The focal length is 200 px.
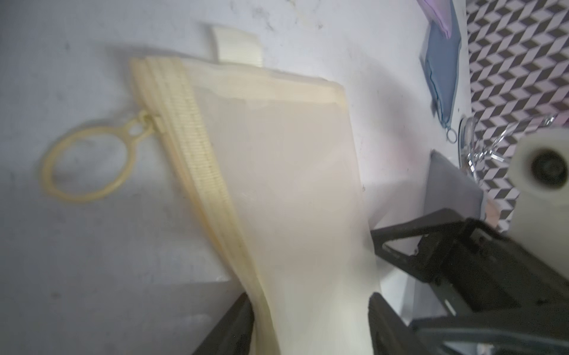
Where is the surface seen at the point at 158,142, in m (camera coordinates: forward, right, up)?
(0.076, -0.052, 0.015)

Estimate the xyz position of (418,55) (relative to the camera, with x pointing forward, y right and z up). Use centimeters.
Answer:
(29.3, 18.3, 17.7)

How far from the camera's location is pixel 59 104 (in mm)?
62

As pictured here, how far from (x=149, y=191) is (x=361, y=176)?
0.490 ft

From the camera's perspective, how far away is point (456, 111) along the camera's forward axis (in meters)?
0.413

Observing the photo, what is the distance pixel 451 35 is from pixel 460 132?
0.559 feet

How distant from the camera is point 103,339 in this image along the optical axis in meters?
0.066

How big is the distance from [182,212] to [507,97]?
2.411 feet

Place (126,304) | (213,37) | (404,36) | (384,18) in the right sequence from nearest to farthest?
1. (126,304)
2. (213,37)
3. (384,18)
4. (404,36)

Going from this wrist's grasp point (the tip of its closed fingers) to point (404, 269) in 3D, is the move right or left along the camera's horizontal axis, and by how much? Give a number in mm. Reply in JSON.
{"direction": "right", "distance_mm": 98}

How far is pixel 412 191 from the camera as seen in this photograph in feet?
0.799

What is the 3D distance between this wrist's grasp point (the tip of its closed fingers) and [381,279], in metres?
0.129

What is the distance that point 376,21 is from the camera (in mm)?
210

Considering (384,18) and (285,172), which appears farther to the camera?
(384,18)

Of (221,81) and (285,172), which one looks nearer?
(221,81)

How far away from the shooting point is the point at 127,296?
0.231 ft

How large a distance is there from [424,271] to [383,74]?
186 mm

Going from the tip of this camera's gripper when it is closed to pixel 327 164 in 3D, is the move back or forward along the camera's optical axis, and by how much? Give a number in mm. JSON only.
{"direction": "forward", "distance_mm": 41}

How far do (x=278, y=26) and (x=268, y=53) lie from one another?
2.1 centimetres

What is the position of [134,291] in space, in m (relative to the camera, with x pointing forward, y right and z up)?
(0.072, -0.058, -0.037)

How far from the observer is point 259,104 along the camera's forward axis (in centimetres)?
10.2

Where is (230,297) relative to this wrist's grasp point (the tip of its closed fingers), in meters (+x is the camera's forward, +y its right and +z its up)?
(-0.001, -0.030, 0.000)

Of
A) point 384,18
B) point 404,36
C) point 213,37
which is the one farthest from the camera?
point 404,36

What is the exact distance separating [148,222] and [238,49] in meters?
0.087

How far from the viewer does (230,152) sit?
0.091 metres

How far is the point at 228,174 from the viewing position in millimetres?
90
